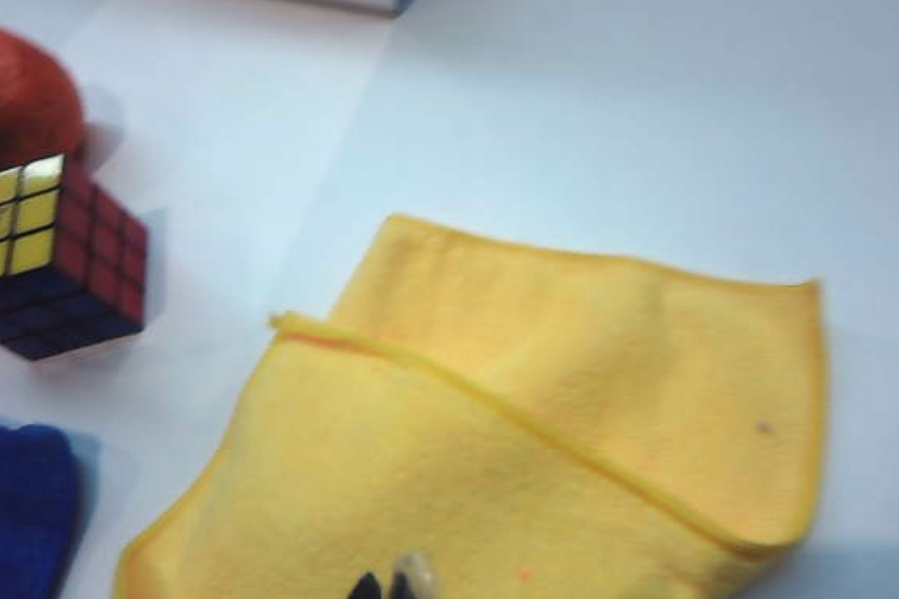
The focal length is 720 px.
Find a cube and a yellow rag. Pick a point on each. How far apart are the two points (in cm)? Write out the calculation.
Cube: at (44, 256), depth: about 26.7 cm
Yellow rag: at (589, 429), depth: about 23.8 cm
Difference in the image plane: about 20.5 cm
Depth difference = 26.7 - 23.8 = 2.9 cm
Straight-line distance = sqrt(difference in the image plane^2 + depth difference^2) = sqrt(20.5^2 + 2.9^2) = 20.7 cm
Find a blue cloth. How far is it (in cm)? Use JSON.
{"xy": [10, 483], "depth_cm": 26.6}
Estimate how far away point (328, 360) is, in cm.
26.4
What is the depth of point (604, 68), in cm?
32.5
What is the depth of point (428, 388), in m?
0.235
